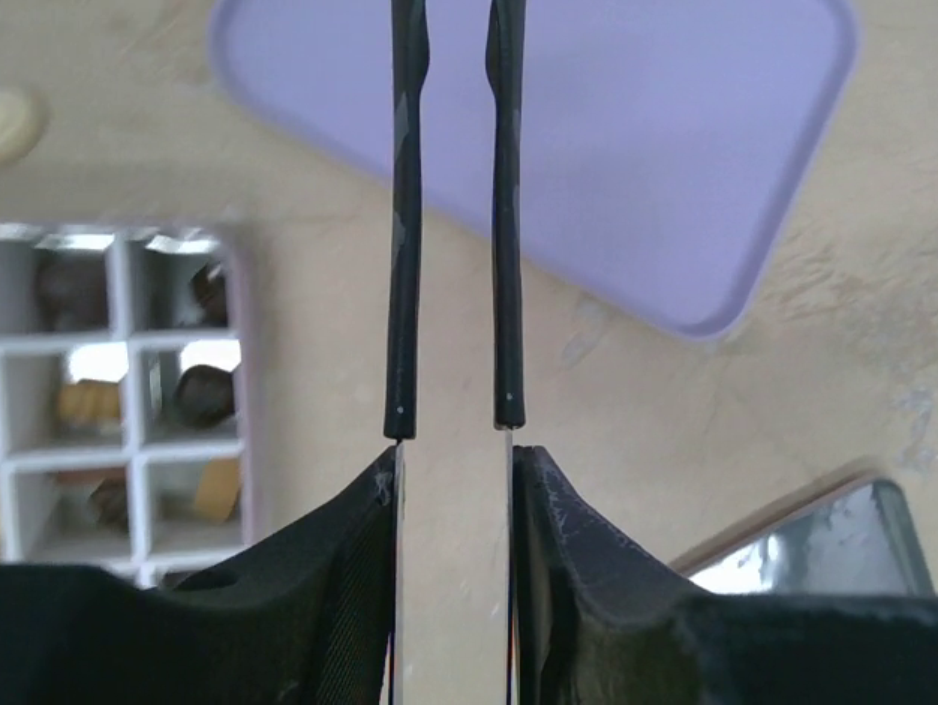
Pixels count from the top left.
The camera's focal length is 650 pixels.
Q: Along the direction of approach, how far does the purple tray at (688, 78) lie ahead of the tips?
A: around 0.270 metres
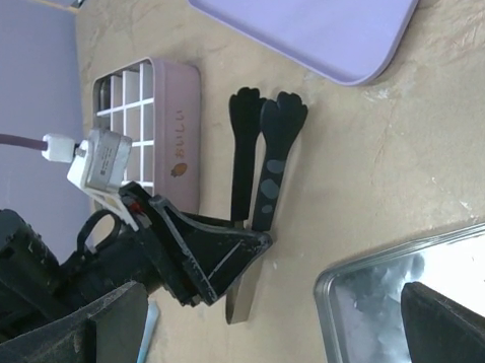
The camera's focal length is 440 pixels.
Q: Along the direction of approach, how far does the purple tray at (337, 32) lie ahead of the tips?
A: around 0.266 metres
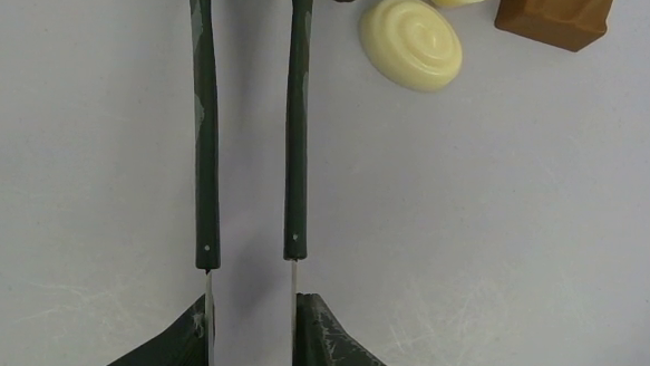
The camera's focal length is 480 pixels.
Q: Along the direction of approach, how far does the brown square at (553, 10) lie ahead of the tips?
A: around 0.085 metres
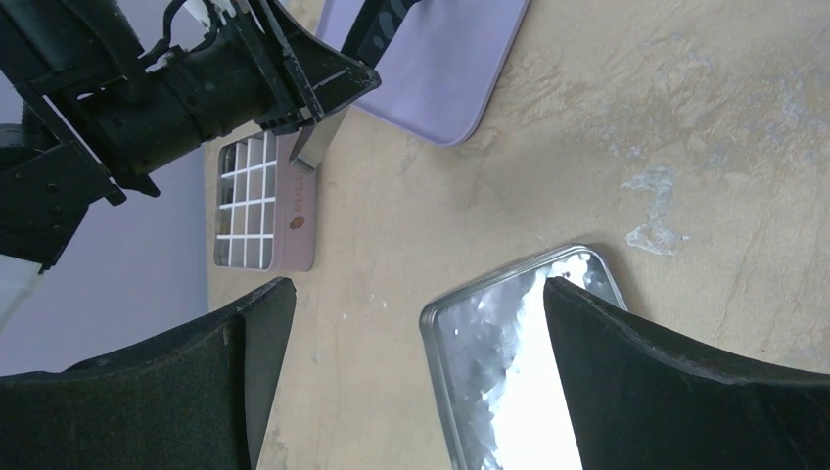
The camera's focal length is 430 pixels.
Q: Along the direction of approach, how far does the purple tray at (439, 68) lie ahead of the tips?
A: around 0.309 metres
